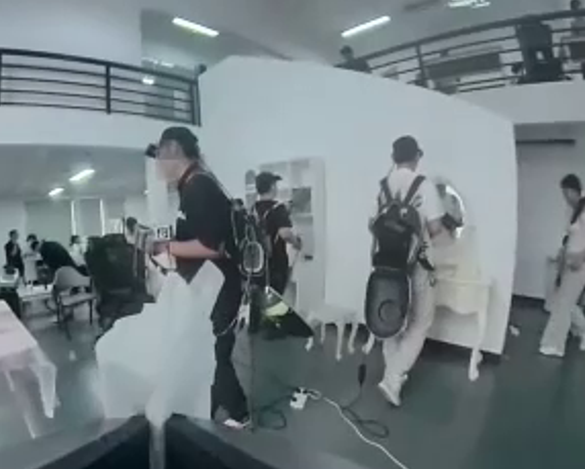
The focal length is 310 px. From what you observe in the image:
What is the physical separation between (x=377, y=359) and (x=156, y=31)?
6.322 metres

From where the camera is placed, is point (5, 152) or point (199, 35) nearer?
point (5, 152)

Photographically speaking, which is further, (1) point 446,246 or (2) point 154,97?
(2) point 154,97

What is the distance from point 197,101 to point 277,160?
1904 mm

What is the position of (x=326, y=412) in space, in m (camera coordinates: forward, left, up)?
(2.070, -0.306, -1.217)

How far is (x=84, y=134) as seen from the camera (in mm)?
3137

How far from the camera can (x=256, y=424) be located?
184.0 cm

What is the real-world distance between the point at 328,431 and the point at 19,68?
190.48 inches

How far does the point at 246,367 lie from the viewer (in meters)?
2.624

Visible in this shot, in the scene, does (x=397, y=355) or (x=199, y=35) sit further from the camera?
(x=199, y=35)

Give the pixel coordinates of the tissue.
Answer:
(174, 324)

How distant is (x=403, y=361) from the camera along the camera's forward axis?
2.211 meters

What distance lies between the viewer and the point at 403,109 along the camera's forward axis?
3170mm

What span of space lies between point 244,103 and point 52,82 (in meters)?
2.581

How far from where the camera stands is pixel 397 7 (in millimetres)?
6434

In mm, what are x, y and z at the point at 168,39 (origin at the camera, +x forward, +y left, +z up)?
(5370, 2154, 3998)

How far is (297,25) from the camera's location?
272.49 inches

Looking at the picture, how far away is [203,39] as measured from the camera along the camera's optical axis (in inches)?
223.46
